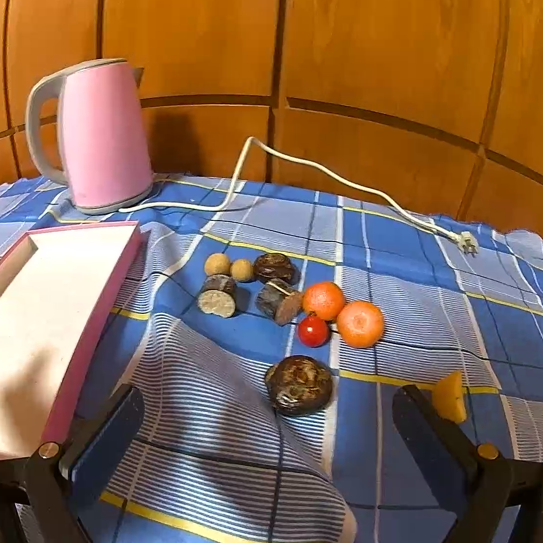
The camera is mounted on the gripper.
Q1. Which is narrower in reality: the red cherry tomato near (313, 330) or the dark wrinkled fruit near (298, 384)?
[A] the red cherry tomato [B] the dark wrinkled fruit
A1. [A]

Q2. Please say whether the yellow wedge appears left or right of the red cherry tomato near (313, 330) in the photo.
[A] right [B] left
A2. [A]

Q3. Could you check if the dark wrinkled fruit near (298, 384) is to the left or right of the yellow wedge in this image?
[A] left [B] right
A3. [A]

